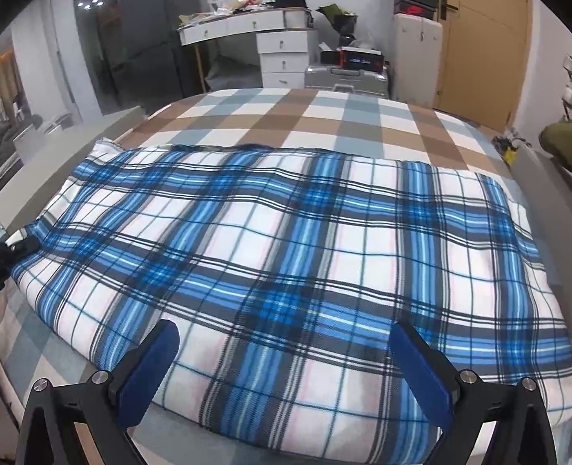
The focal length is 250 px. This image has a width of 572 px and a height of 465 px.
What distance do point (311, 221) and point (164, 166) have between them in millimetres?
166

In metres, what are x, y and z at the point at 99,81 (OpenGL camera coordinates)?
(-1.830, 1.534, -1.629)

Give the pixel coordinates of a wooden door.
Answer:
(483, 43)

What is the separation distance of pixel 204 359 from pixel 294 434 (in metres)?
0.062

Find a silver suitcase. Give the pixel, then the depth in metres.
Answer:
[346, 77], 1.120 metres

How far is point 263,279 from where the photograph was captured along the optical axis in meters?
0.153

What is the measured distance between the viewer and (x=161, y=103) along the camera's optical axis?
1.729 metres

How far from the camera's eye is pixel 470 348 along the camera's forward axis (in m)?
0.111

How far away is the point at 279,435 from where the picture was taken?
92 mm

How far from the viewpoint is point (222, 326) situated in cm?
13.2

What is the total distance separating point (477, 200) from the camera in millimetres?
171

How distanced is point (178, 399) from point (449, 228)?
0.214 meters

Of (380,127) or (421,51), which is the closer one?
(380,127)

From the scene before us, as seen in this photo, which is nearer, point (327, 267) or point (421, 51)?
point (327, 267)

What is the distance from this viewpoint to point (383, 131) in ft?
1.043

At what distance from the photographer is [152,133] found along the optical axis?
1.214 ft

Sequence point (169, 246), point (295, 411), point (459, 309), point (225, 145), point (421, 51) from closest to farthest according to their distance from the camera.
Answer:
point (295, 411)
point (459, 309)
point (169, 246)
point (225, 145)
point (421, 51)

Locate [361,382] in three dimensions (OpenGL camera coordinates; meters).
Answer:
(0.039, -0.076, -0.109)

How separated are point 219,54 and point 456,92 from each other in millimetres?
1832
